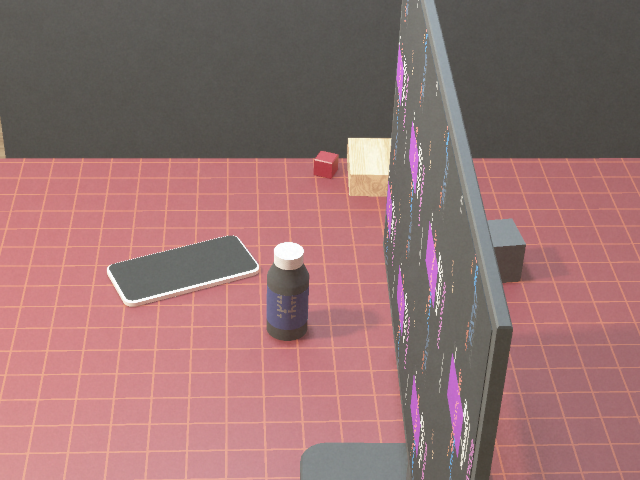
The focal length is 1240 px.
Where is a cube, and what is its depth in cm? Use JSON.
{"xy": [326, 164], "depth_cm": 155.0}
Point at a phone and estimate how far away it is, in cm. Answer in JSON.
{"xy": [182, 270], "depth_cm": 138.0}
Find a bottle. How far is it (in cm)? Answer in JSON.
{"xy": [287, 293], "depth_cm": 126.4}
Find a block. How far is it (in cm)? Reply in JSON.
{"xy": [368, 166], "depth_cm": 152.9}
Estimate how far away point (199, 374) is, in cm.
125.2
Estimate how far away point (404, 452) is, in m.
1.158
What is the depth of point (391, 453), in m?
1.156
